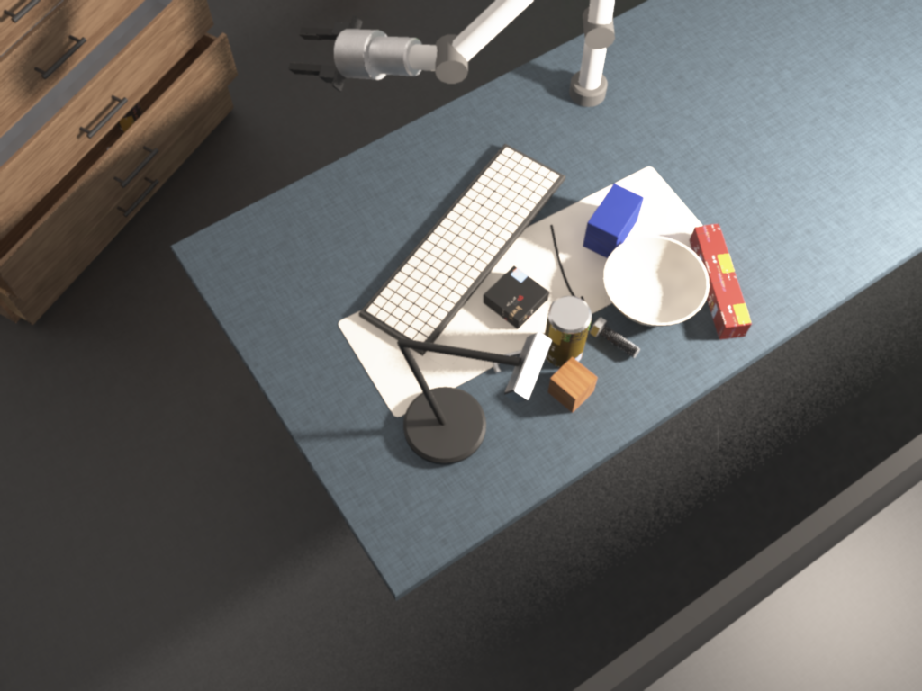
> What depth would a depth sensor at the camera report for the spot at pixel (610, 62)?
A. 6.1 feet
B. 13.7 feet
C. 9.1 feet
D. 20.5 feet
A
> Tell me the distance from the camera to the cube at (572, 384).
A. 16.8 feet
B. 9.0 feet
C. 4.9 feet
C
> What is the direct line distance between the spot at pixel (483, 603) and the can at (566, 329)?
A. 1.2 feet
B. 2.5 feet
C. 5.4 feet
B
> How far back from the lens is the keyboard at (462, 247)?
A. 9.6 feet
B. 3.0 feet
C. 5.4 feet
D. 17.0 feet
C
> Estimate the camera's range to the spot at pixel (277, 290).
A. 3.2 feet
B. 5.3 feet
B
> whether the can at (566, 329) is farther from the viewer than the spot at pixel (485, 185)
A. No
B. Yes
A
